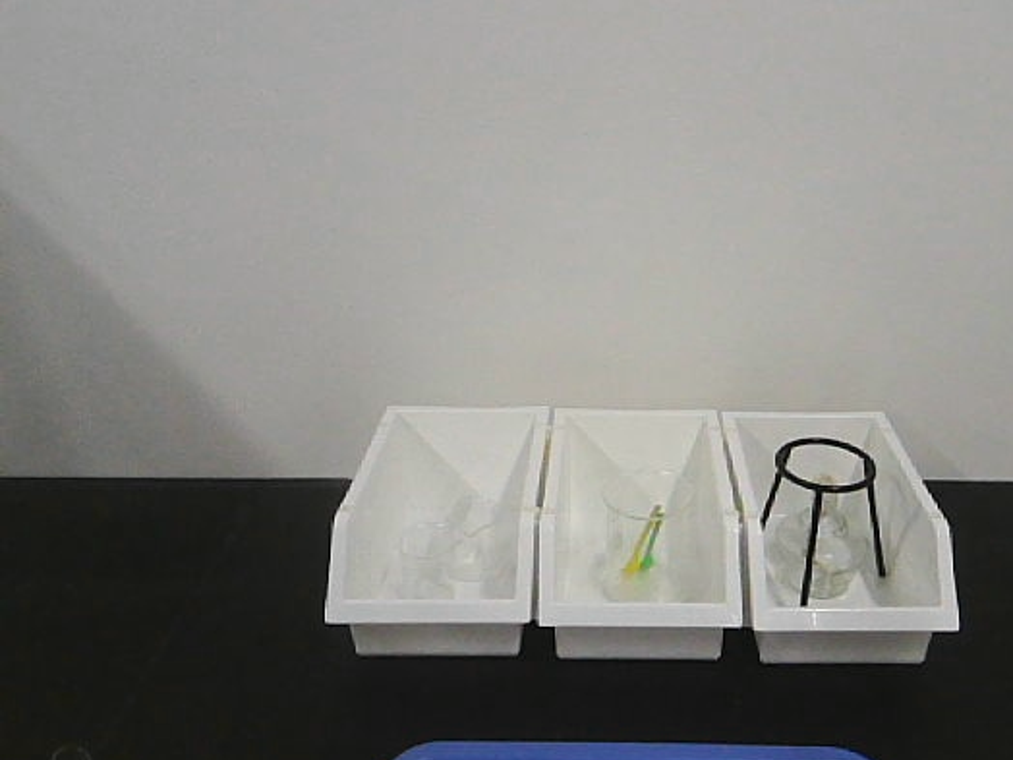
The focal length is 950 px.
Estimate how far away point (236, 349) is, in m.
0.948
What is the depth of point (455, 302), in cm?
92.0
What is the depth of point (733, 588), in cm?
72.2
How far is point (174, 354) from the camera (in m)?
0.954
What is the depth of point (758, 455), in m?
0.897
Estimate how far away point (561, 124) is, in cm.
85.0
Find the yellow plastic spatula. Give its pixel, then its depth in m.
(633, 565), 0.828 m
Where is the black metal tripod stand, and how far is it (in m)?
(781, 474), 0.899 m
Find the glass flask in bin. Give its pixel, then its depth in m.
(838, 548), 0.856 m
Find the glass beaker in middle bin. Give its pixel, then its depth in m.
(644, 555), 0.818 m
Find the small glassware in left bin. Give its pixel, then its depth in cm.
(439, 559), 84.2 cm
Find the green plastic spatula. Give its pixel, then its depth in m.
(648, 561), 0.826 m
